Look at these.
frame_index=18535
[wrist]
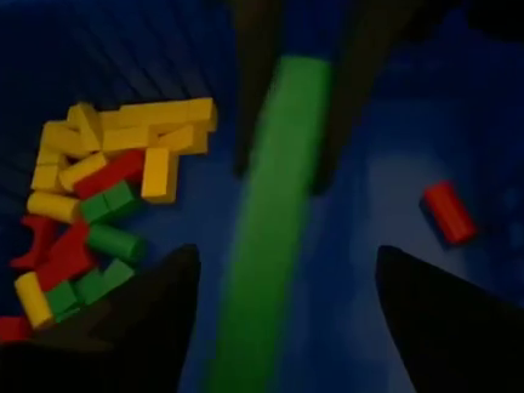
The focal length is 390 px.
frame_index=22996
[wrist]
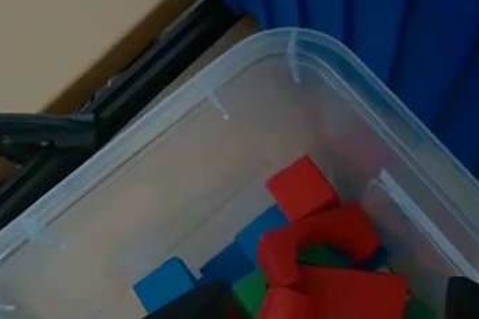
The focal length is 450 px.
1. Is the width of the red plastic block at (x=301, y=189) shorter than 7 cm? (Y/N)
Y
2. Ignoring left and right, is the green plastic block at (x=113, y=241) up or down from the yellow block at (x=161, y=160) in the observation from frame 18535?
down
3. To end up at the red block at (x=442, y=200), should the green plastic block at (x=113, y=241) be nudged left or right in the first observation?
right
